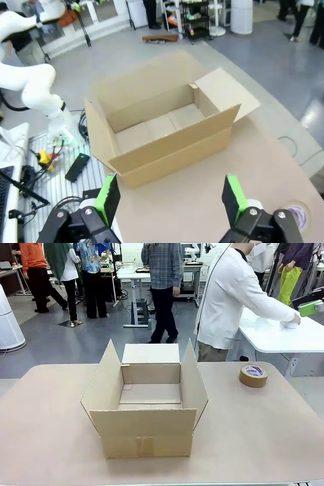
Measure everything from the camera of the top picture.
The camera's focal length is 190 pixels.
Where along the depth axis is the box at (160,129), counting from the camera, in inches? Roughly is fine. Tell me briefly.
From the viewpoint of this photo, the box at (160,129) is 28 in away.
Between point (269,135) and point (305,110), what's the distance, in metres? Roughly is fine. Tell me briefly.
In the real scene, point (269,135) and point (305,110) are separated by 1.65 m, point to point.
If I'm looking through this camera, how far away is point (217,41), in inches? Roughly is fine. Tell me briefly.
Along the camera's viewing axis, point (217,41) is 114 in out.
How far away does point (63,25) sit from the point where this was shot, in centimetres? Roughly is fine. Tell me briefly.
In this image, the depth of point (63,25) is roughly 331 cm.
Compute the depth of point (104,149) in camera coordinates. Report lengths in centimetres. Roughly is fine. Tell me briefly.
Point (104,149) sits 51 cm from the camera.
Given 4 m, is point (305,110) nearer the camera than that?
Yes.
